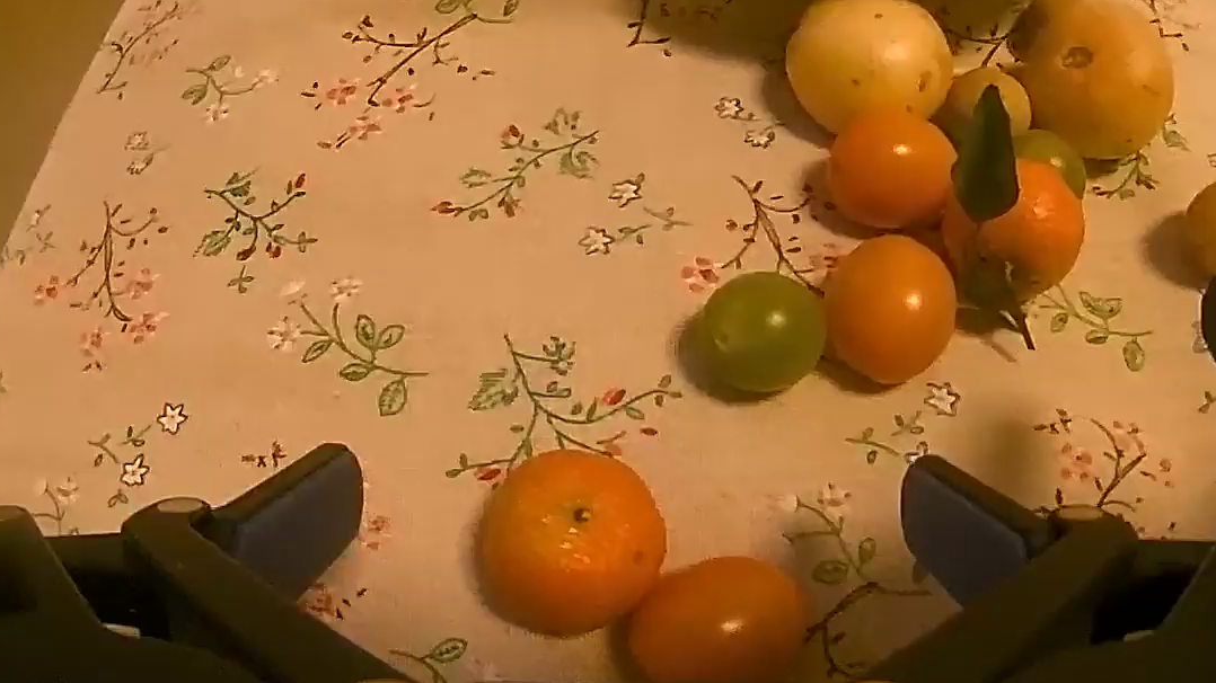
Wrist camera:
(1) If the green fruit at (760,330) and the large yellowish fruit at (1093,71) traded places in a tray, with the green fruit at (760,330) moving to where the large yellowish fruit at (1093,71) is, which way in the image would the green fruit at (760,330) move, right or left?
Solution: Right
(2) Suppose the large yellowish fruit at (1093,71) and the green fruit at (760,330) swapped spots. In the image, which side of the green fruit at (760,330) would the large yellowish fruit at (1093,71) then be on: right or left?
Solution: Left
